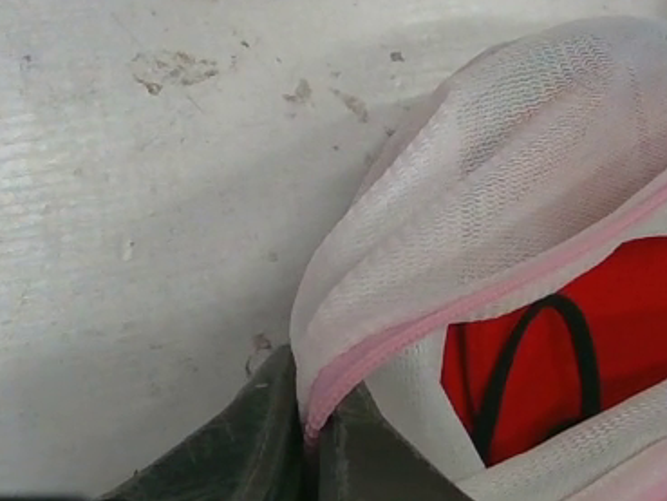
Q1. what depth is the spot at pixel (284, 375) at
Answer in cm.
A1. Approx. 12.3 centimetres.

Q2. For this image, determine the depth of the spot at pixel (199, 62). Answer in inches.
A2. Approx. 8.1 inches.

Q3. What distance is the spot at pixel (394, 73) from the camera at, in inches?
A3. Approx. 9.0 inches.

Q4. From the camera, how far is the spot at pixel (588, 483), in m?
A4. Approx. 0.177 metres.

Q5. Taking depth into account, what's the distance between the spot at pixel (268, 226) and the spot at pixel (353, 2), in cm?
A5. Approx. 6.9 centimetres.

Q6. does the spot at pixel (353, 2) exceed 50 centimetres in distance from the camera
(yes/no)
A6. No.

